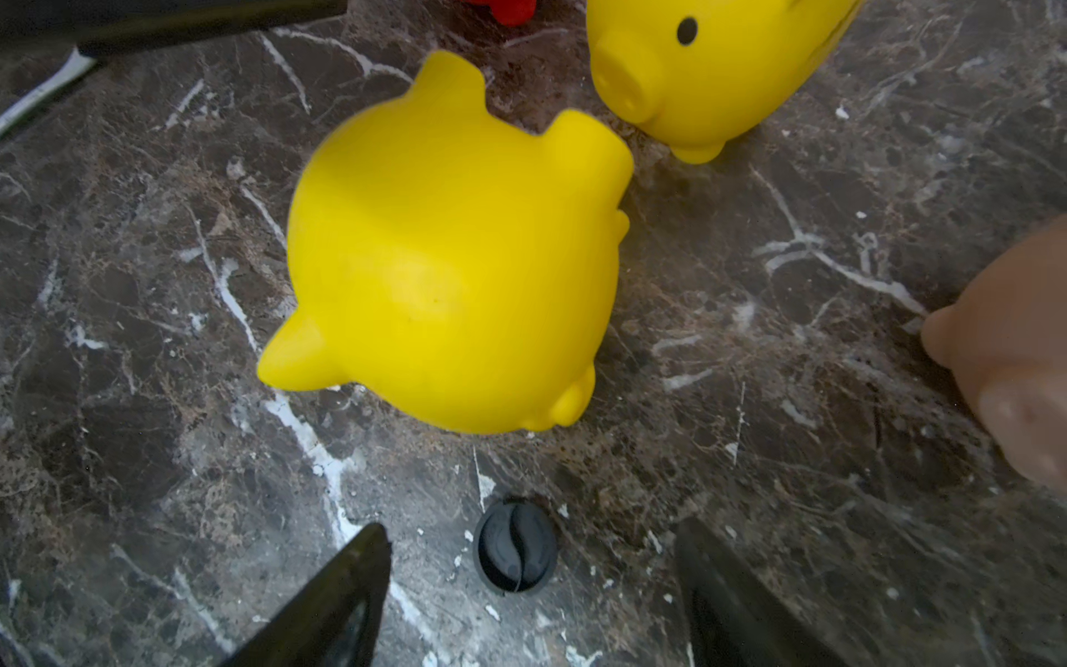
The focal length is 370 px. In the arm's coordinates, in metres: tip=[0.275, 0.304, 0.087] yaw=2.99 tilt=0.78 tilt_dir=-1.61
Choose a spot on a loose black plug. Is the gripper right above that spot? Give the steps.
Loose black plug: pixel (515, 545)
Where the gripper would land: (551, 508)
Gap right in the picture ~ -0.015 m
Gap up in the picture ~ -0.013 m
Picture right, in the arm's axes = (cos(yaw), sin(yaw)) = (cos(2.99), sin(2.99)) = (-0.989, 0.151)
Picture up, in the arm's axes = (-sin(yaw), cos(yaw)) = (-0.151, -0.989)
Move = gap right * picture right + gap up * picture up = -0.015 * (-0.989, 0.151) + (-0.013) * (-0.151, -0.989) = (0.017, 0.011) m
New position = tip + move = (0.275, 0.304) + (0.017, 0.011) = (0.292, 0.315) m
Distance to move = sqrt(0.017**2 + 0.011**2) = 0.02025 m
Lined up (within 0.02 m)? 0.02025 >= 0.02, so no
